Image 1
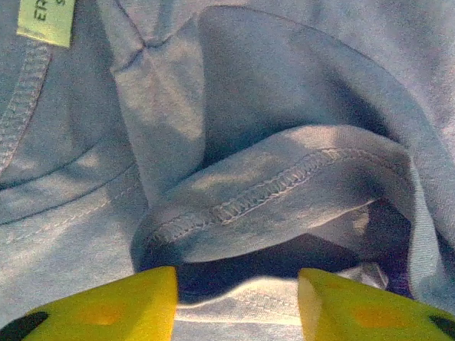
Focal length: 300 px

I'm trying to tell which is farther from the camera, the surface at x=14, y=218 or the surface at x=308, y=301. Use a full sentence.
Between the surface at x=14, y=218 and the surface at x=308, y=301, the more distant from the lens is the surface at x=14, y=218.
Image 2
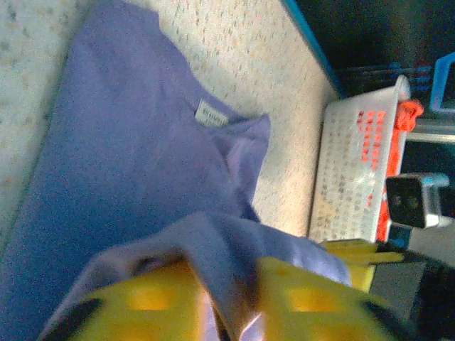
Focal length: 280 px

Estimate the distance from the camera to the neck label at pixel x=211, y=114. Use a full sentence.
Measured from the camera, the neck label at pixel x=211, y=114 is 226 mm away.
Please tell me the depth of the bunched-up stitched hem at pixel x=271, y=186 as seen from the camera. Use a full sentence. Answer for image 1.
From the lens, the bunched-up stitched hem at pixel x=271, y=186 is about 96 mm away.
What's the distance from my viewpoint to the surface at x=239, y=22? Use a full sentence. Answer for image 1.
The distance between the lens and the surface at x=239, y=22 is 111 mm.
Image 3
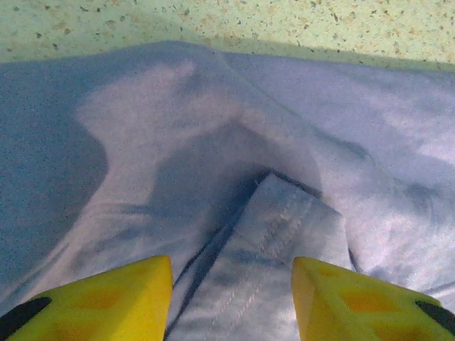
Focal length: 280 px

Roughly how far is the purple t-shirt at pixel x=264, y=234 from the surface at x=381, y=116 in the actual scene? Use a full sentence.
The Euclidean distance from the purple t-shirt at pixel x=264, y=234 to the surface at x=381, y=116 measures 92 mm.
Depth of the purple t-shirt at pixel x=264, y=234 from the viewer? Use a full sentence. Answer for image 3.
The estimated depth of the purple t-shirt at pixel x=264, y=234 from the camera is 110 mm.
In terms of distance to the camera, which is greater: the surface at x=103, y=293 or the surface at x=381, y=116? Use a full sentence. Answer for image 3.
Out of the surface at x=103, y=293 and the surface at x=381, y=116, the one further from the camera is the surface at x=381, y=116.
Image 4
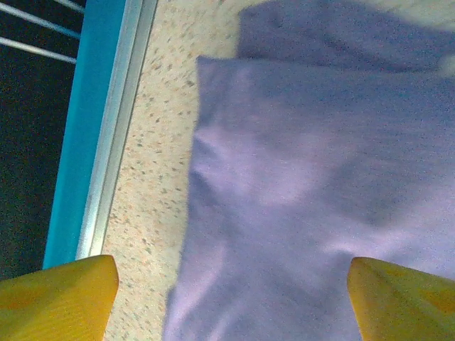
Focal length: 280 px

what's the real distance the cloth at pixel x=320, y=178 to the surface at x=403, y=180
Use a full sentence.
The surface at x=403, y=180 lies at a distance from the cloth at pixel x=320, y=178 of about 39 mm.
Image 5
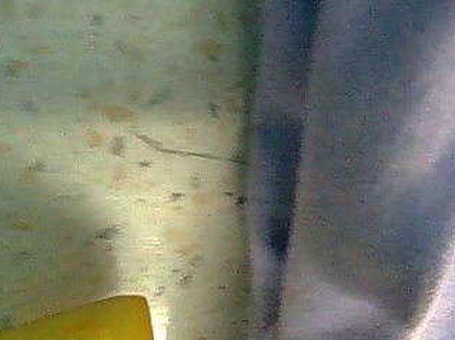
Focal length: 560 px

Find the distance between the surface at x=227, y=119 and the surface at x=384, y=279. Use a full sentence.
In the real scene, the surface at x=227, y=119 and the surface at x=384, y=279 are separated by 39 mm, point to point.
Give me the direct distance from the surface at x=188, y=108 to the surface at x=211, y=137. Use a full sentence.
The real-world distance between the surface at x=188, y=108 and the surface at x=211, y=137 is approximately 7 mm.
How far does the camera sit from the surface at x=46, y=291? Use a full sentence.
Measured from the camera, the surface at x=46, y=291 is 98 mm away.
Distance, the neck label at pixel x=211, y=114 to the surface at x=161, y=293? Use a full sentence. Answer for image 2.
The neck label at pixel x=211, y=114 and the surface at x=161, y=293 sit about 174 mm from each other.
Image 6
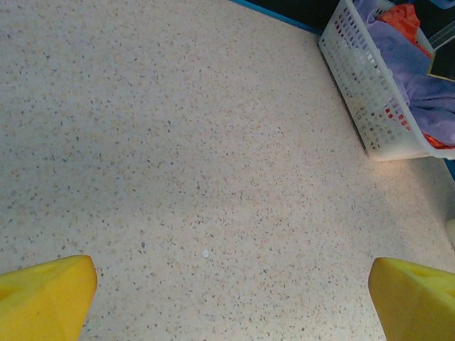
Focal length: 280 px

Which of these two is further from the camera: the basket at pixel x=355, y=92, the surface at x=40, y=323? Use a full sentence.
For the basket at pixel x=355, y=92 versus the surface at x=40, y=323, the deeper object is the basket at pixel x=355, y=92.
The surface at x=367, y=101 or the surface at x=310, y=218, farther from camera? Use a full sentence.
In this photo, of the surface at x=367, y=101 and the surface at x=310, y=218, the more distant one is the surface at x=367, y=101.
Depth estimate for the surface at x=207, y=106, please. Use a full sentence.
From the lens, the surface at x=207, y=106 is about 359 mm away.
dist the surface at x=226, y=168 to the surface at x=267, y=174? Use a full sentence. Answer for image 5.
From the surface at x=226, y=168 to the surface at x=267, y=174 it is 8 mm.
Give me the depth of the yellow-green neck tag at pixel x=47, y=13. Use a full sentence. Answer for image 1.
Seen from the camera, the yellow-green neck tag at pixel x=47, y=13 lies at a depth of 99 mm.
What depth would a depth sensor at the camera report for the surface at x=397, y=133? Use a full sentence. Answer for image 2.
Looking through the camera, the surface at x=397, y=133 is about 499 mm away.
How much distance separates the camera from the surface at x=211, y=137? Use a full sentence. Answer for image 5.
The surface at x=211, y=137 appears at a camera distance of 101 mm.
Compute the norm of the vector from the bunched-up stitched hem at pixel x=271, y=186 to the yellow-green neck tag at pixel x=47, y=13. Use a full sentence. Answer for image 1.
As the crow flies, the bunched-up stitched hem at pixel x=271, y=186 to the yellow-green neck tag at pixel x=47, y=13 is 93 mm.
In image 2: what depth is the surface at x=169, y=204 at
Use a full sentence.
The surface at x=169, y=204 sits 203 mm from the camera.
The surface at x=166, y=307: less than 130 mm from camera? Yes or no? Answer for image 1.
yes
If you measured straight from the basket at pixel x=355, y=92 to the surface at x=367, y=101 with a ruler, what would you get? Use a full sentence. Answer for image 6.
Between the basket at pixel x=355, y=92 and the surface at x=367, y=101, the distance is 33 mm.
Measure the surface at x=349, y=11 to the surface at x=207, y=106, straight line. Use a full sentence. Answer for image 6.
A straight line from the surface at x=349, y=11 to the surface at x=207, y=106 would be 319 mm long.
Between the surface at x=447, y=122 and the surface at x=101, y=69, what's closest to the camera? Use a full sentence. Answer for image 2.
Looking at the surface at x=447, y=122 and the surface at x=101, y=69, the camera sits closer to the surface at x=101, y=69.
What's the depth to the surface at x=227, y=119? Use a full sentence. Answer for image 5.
Looking through the camera, the surface at x=227, y=119 is about 101 mm away.
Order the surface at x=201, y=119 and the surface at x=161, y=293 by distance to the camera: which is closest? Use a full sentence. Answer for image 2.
Of the surface at x=201, y=119 and the surface at x=161, y=293, the one in front from the camera's view is the surface at x=161, y=293.
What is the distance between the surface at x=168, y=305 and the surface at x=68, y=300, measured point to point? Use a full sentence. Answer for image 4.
The vector from the surface at x=168, y=305 to the surface at x=68, y=300 has a length of 140 mm.
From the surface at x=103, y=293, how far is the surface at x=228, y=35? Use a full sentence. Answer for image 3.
The segment joining the surface at x=103, y=293 and the surface at x=228, y=35 has a length of 114 mm.
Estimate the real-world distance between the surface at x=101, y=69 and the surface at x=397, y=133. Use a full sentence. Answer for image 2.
The direct distance between the surface at x=101, y=69 and the surface at x=397, y=133 works out to 516 mm.
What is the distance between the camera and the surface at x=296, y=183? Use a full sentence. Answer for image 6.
The surface at x=296, y=183 sits 380 mm from the camera.
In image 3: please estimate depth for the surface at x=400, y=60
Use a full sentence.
The surface at x=400, y=60 lies at roughly 154 mm from the camera.
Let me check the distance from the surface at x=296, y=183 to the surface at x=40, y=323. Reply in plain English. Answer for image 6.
Straight-line distance, the surface at x=296, y=183 to the surface at x=40, y=323: 343 mm.
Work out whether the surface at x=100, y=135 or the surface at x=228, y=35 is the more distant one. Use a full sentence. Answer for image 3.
Of the pair the surface at x=100, y=135 and the surface at x=228, y=35, the one farther out is the surface at x=228, y=35.
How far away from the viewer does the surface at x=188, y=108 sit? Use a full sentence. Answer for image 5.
The surface at x=188, y=108 is at a depth of 97 mm.
